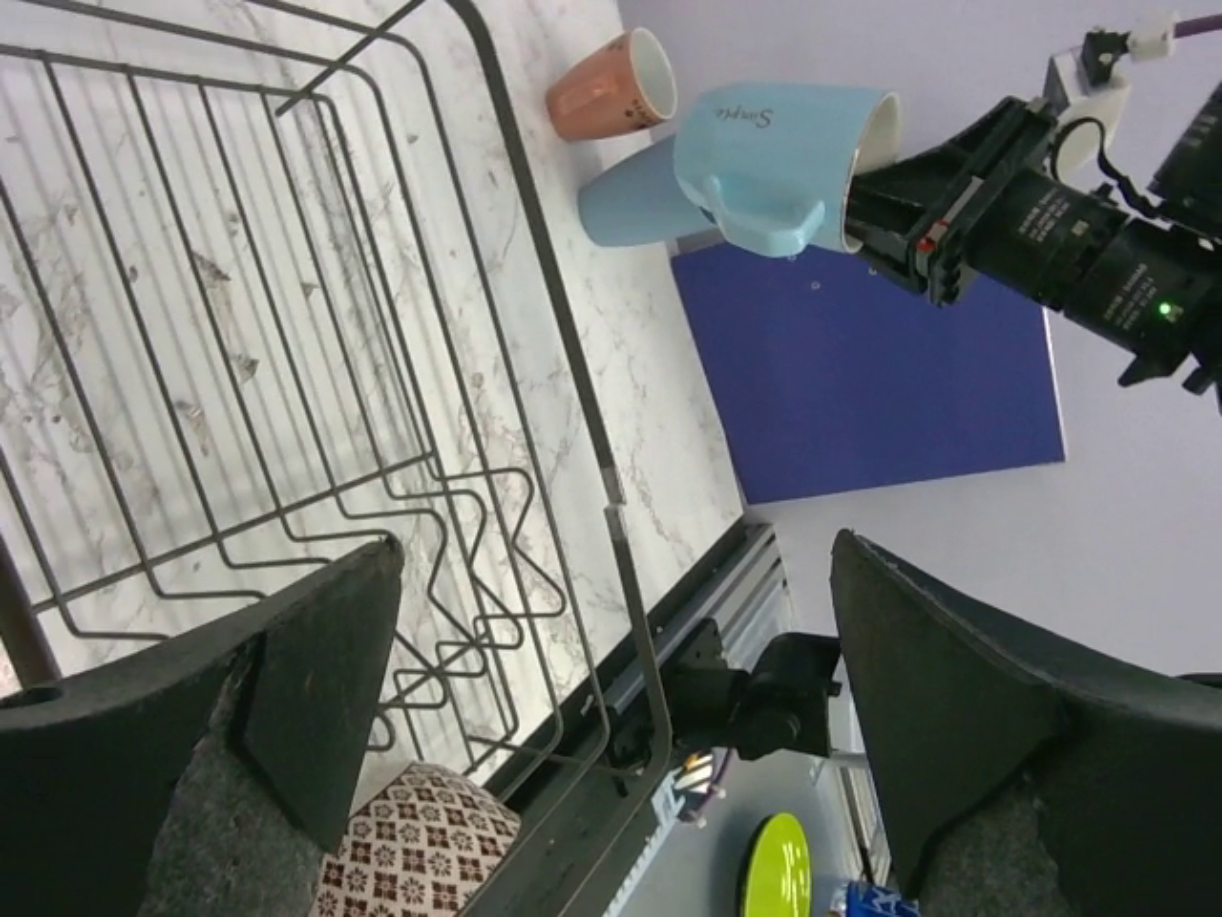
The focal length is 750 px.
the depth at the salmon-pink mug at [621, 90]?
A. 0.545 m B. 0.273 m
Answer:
A
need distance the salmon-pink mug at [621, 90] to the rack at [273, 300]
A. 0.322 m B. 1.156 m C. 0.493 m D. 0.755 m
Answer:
A
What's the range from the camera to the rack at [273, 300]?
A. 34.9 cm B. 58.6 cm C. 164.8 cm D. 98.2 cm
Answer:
A
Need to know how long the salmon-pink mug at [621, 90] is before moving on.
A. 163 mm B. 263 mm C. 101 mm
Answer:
C
